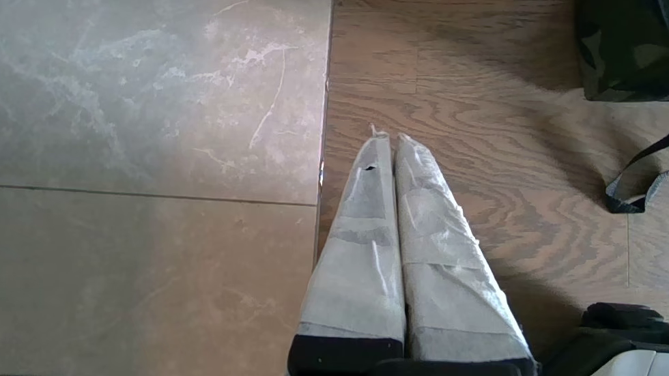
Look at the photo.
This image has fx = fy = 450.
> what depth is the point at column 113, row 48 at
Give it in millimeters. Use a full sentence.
From the viewpoint of this photo, the point at column 113, row 48 is 647 mm away.
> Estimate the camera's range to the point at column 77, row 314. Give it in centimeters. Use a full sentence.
Seen from the camera, the point at column 77, row 314 lies at a depth of 61.8 cm.
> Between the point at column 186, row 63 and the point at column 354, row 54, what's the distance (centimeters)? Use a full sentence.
The real-world distance between the point at column 186, row 63 and the point at column 354, row 54 is approximately 24.7 cm.
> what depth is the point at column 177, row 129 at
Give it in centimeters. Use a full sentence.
The depth of the point at column 177, row 129 is 63.0 cm.
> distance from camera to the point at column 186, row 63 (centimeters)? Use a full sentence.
Looking through the camera, the point at column 186, row 63 is about 64.0 cm away.
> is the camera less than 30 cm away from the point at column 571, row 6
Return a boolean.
False
